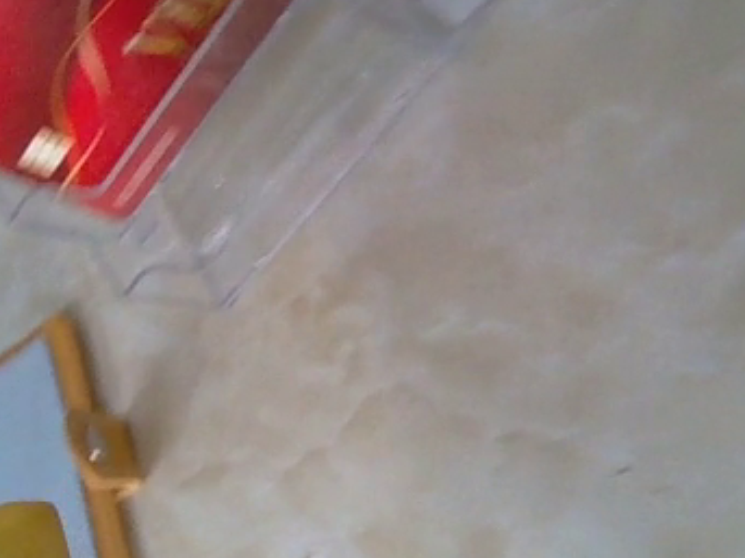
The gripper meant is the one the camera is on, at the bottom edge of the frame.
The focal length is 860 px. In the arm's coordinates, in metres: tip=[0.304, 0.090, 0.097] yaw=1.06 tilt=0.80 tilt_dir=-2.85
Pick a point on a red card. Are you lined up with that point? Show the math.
Red card: pixel (120, 3)
Spot straight below the gripper: (703, 433)
Error right in the image ≈ -0.106 m
Error up in the image ≈ 0.091 m
Image right, in the arm's axes = (cos(yaw), sin(yaw)) = (cos(1.06), sin(1.06)) = (0.489, 0.872)
Image up, in the arm's axes = (-sin(yaw), cos(yaw)) = (-0.872, 0.489)
Move = error right · image right + error up · image up = -0.106 · (0.489, 0.872) + 0.091 · (-0.872, 0.489) = (-0.131, -0.048) m
Target = tip + move = (0.304, 0.090) + (-0.131, -0.048) = (0.173, 0.042) m
Length of the move = √((-0.131)² + (-0.048)²) = 0.140 m
Lined up (within 0.02 m)? 0.140 ≥ 0.02, so no
